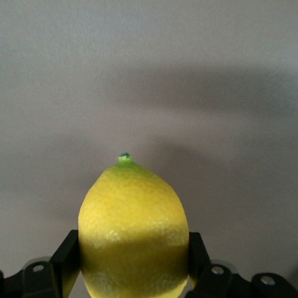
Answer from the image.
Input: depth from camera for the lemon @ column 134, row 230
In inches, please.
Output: Approximately 5.2 in.
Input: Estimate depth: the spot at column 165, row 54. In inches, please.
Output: Estimated at 8.0 in.
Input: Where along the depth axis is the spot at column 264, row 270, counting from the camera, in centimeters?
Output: Somewhere near 26.3 cm.
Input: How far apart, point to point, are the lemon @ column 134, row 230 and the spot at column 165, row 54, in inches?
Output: Estimated: 5.4 in.
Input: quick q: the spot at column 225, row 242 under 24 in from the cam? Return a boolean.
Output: true
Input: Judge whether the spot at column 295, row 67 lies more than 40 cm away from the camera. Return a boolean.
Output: false
